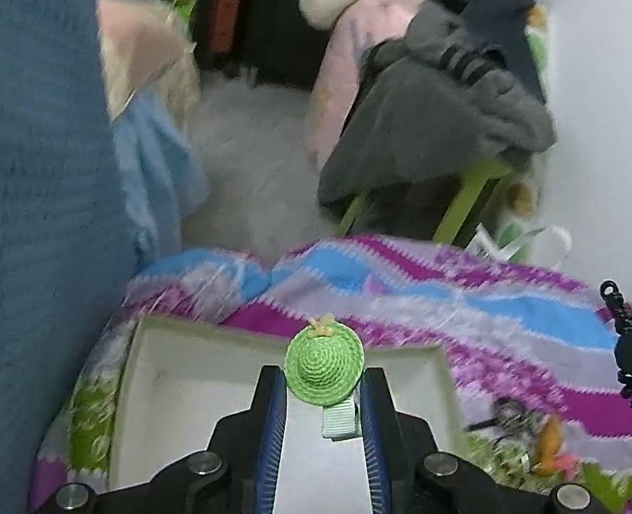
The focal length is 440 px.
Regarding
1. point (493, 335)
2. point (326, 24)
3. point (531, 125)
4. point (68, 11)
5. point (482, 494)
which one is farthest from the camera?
point (326, 24)

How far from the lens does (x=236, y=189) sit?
1.211 metres

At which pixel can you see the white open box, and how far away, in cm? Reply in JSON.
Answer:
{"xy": [181, 393], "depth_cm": 37.4}

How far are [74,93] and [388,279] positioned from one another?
0.430 metres

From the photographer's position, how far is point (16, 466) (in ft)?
0.586

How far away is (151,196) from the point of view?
1.692 ft

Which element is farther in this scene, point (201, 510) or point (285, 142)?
point (285, 142)

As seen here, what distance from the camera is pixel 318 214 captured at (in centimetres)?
121.4

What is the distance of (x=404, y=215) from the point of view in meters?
1.137

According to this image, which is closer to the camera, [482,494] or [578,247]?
[482,494]

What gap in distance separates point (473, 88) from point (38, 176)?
0.750 m

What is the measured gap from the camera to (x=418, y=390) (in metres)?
0.371

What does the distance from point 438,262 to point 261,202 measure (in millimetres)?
669

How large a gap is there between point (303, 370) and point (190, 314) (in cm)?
26.3

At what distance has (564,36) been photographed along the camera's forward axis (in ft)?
2.850

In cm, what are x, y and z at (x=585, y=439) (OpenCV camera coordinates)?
(32.1, 21.6, 42.0)

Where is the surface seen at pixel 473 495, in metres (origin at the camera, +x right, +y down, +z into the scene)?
(0.028, 0.043, 0.067)

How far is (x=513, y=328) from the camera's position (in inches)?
19.26

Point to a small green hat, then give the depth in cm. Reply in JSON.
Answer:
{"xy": [324, 366], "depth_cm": 12.0}
